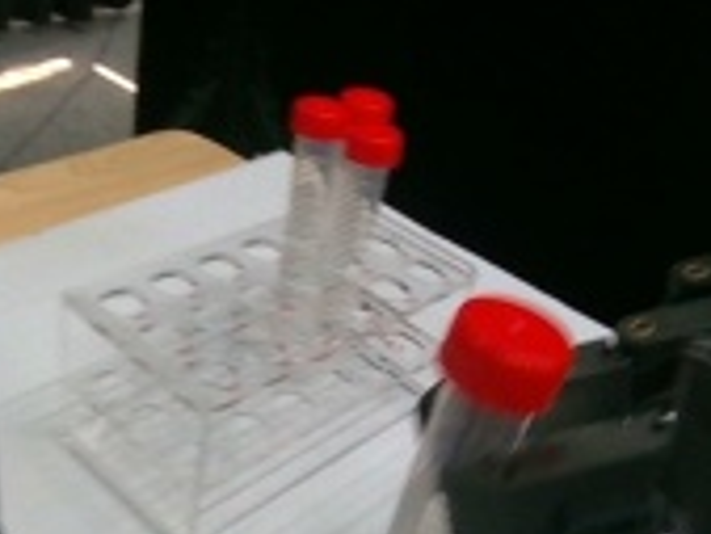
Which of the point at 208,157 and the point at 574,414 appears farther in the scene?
the point at 208,157

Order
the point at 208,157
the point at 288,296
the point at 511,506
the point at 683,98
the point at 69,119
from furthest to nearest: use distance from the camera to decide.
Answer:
the point at 69,119 → the point at 683,98 → the point at 208,157 → the point at 288,296 → the point at 511,506

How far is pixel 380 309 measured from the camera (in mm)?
360

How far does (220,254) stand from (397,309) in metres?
0.07

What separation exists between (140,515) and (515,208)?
89.3 cm

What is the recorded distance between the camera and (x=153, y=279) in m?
0.35

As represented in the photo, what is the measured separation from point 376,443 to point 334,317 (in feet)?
0.25

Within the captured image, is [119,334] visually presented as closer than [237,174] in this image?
Yes

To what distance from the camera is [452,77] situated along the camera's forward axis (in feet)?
3.90

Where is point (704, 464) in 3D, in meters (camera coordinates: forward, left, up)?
(0.092, -0.033, -0.019)

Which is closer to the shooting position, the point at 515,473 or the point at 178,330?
the point at 515,473

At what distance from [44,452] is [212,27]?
127.5 centimetres

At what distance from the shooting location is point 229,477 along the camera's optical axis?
0.36 m

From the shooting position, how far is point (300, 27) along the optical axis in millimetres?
1387

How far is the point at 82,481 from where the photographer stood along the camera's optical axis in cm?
34.1

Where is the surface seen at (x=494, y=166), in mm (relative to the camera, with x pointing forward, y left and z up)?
(1178, -167, 122)

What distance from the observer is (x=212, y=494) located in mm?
349

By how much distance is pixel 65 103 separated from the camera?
6.936 feet

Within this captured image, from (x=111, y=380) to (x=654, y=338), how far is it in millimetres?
260

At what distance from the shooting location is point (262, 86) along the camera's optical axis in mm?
1520

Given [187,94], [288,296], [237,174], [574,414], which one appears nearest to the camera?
[574,414]

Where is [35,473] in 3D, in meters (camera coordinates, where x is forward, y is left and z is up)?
(0.340, 0.125, -0.080)

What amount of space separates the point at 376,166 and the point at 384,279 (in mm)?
50
